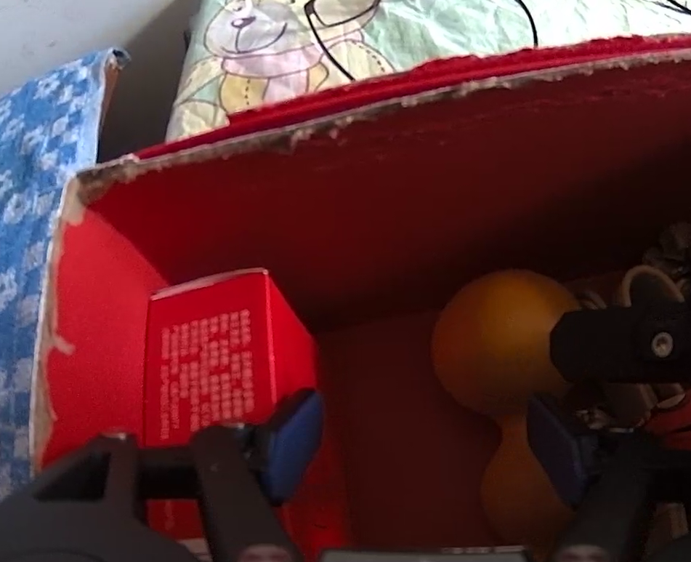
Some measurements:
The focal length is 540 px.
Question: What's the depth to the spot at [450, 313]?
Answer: 18.9cm

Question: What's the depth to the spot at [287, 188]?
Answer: 15.8cm

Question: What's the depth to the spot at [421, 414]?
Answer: 22.1cm

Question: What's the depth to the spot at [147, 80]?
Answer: 59.6cm

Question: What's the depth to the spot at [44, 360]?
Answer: 11.6cm

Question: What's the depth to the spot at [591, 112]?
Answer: 14.2cm

